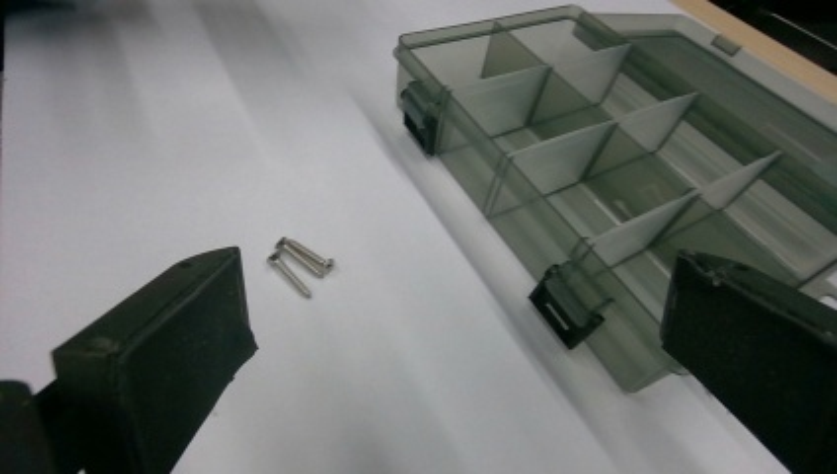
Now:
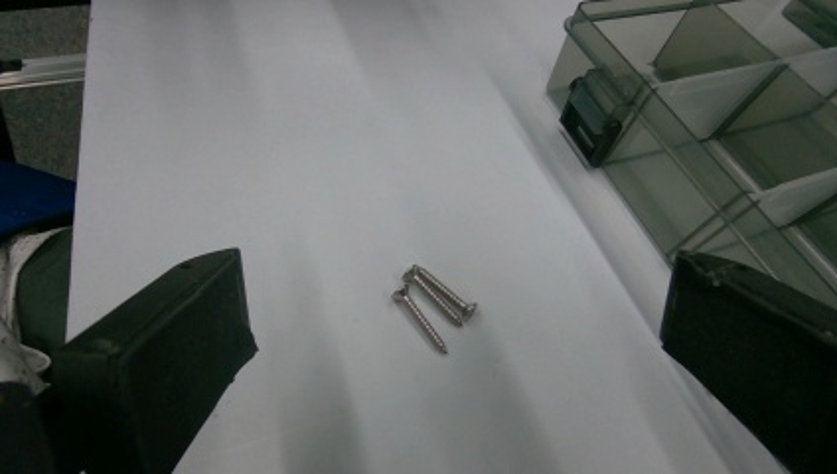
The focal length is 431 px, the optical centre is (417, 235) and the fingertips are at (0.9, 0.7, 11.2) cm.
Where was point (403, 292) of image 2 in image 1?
[275, 257]
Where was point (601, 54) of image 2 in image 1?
[416, 71]
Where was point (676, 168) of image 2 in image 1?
[475, 150]
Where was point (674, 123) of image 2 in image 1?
[465, 115]
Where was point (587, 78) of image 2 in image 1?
[409, 88]
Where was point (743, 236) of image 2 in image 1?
[522, 200]
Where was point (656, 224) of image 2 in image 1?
[478, 193]
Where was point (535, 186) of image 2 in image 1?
[385, 174]
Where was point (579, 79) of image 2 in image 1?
[405, 91]
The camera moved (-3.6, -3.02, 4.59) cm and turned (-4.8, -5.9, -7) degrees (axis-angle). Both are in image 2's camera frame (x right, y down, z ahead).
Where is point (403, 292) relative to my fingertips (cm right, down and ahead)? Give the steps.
Match in image 1: (275, 257)
Lens distortion: small
Corrected for the turn = (275, 257) rotated by (4.8, 5.9, 7) degrees = (323, 206)
Disparity in y = 206 − 292 = -86 px
Pixels from centre = 206 − 235 = -29 px
Depth = (focal length × move down − pixels from centre × move ahead) ÷ disparity = (431 × (-3.02) − (-29) × 4.59) ÷ (-86) = (-1301.62 − (-133.11)) ÷ (-86) = -1168.51 ÷ (-86) = 13.6 cm
Right of the camera = (x − centre x) × depth ÷ focal length = (403 − 417) × 13.6 ÷ 431 = -0.4 cm
Down from the camera = (y − centre y) × depth ÷ focal length = (292 − 235) × 13.6 ÷ 431 = 1.8 cm
From the fingertips = (right, down, depth) − fingertips = (-0.4, 1.8, 13.6) − (0.9, 0.7, 11.2) = (-1.3, 1.1, 2.4) cm
Between the fingers? no
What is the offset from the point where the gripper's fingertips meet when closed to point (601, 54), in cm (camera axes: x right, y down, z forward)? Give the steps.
Match in image 1: (416, 71)
Lens distortion: small
Corrected for the turn = (416, 71) rotated by (4.8, 5.9, 7) degrees = (484, 31)
Disparity in x = 484 − 601 = -117 px
Pixels from centre = 484 − 417 = 67 px
Depth = (focal length × move right − pixels from centre × move ahead) ÷ disparity = (431 × (-3.6) − 67 × 4.59) ÷ (-117) = (-1551.6 − 307.53) ÷ (-117) = -1859.13 ÷ (-117) = 15.9 cm
Right of the camera = (x − centre x) × depth ÷ focal length = (601 − 417) × 15.9 ÷ 431 = 6.8 cm
Down from the camera = (y − centre y) × depth ÷ focal length = (54 − 235) × 15.9 ÷ 431 = -6.7 cm
From the fingertips = (right, down, depth) − fingertips = (6.8, -6.7, 15.9) − (0.9, 0.7, 11.2) = (5.9, -7.4, 4.7) cm
Between the fingers? no
